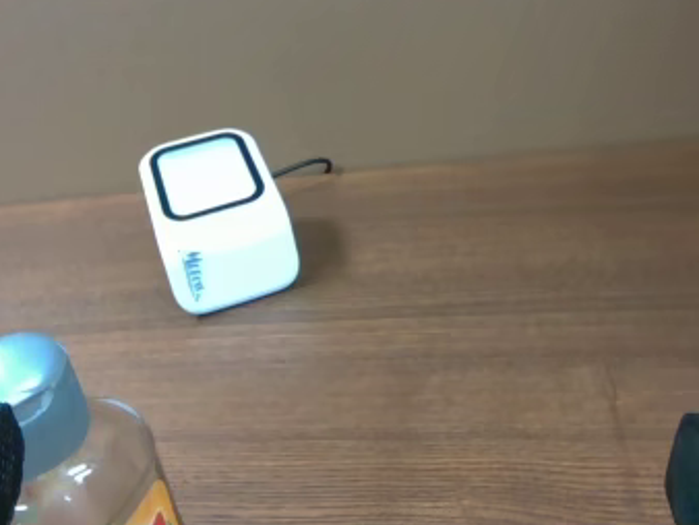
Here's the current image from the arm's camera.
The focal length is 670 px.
To push the scanner off the farther of the photo's left and right edges, which side of it do I poke, right or left?
Answer:
left
If the bottle near [94, 490] and the scanner were lined up directly in front of the lens without changing how far each is from it, which would be at least partly hidden, the bottle near [94, 490] or the scanner?
Answer:
the scanner
Suppose the planner flips the frame vertically. Which side, left or right, holds the bottle near [94, 490]?
Answer:
left
Cutting away the image from the top down, is the bottle near [94, 490] gone before the scanner?
Answer:
no
To move the scanner away from the middle of the image, do I slide it left or right?
Answer:
left
